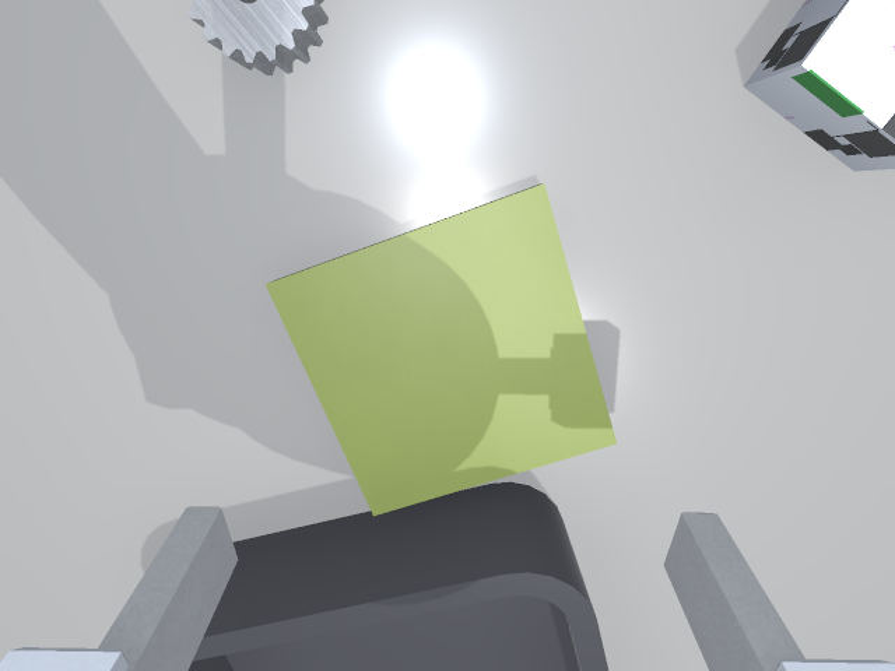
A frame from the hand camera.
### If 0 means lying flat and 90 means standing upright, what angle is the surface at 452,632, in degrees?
0

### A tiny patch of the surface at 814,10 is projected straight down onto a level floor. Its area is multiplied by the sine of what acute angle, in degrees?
0

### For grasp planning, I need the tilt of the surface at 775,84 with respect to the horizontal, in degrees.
90

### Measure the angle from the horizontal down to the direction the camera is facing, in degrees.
73

